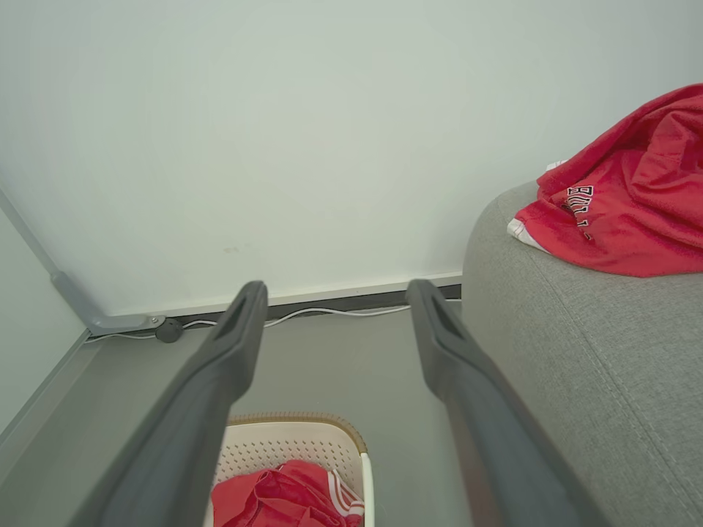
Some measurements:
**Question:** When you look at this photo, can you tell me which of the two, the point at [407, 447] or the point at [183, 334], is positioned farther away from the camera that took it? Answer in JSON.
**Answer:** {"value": "point at [183, 334]"}

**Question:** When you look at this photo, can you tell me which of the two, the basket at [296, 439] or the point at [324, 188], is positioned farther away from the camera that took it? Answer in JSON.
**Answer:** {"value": "point at [324, 188]"}

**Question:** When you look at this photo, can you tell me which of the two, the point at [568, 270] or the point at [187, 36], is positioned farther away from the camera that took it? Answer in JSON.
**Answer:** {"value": "point at [187, 36]"}

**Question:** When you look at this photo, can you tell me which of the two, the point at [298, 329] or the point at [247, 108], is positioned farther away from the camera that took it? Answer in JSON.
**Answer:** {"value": "point at [298, 329]"}

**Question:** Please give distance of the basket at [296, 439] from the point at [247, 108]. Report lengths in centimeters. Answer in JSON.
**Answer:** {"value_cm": 49.1}

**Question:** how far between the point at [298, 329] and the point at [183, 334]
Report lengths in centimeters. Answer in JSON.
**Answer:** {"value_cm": 28.0}

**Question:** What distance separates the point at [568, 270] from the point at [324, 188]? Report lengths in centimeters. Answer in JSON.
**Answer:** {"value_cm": 41.7}

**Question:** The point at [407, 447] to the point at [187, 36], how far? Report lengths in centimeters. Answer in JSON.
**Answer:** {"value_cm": 67.3}

